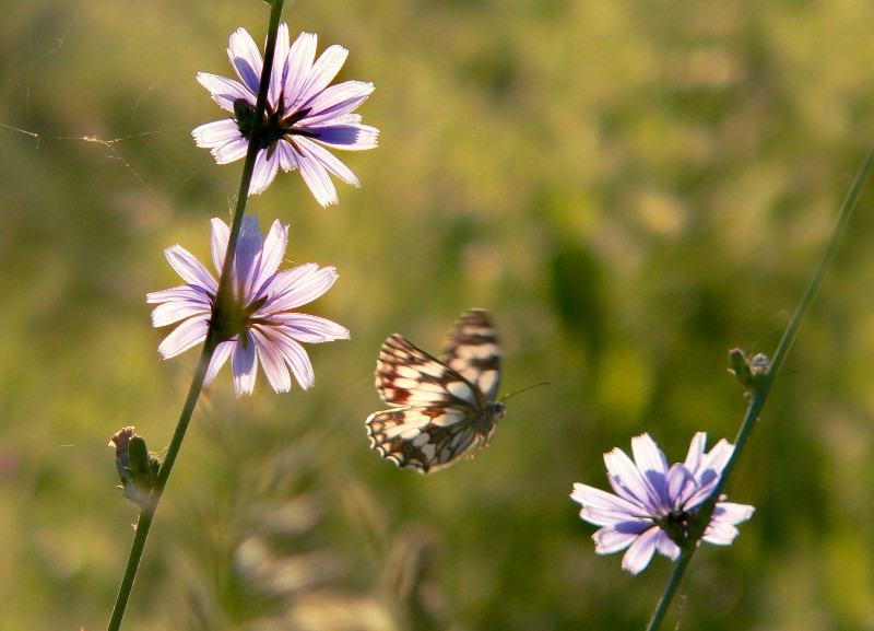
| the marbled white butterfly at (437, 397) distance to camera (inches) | 11.2 |
